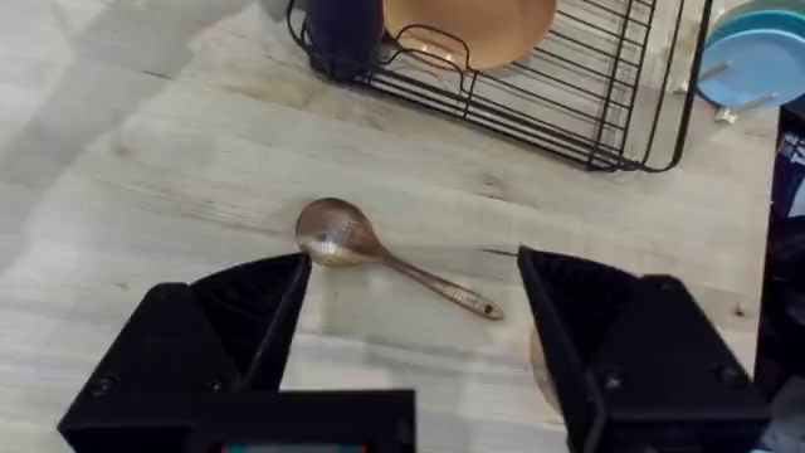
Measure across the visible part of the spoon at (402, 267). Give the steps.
Physical span ~ 24.0 cm
Endpoints: (299, 216), (502, 317)
Span in pixels = sqrt((502 - 299)**2 + (317 - 216)**2) = 227 px
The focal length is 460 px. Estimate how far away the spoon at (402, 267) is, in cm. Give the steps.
Depth = focal length * physical span / span in pixels = 460 * 24.0 / 227 = 48.6 cm
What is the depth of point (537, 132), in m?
0.538
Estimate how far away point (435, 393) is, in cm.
48.8
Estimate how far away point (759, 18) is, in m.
0.485
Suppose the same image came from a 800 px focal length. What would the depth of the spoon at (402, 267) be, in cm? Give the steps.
Depth = focal length * physical span / span in pixels = 800 * 24.0 / 227 = 84.6 cm
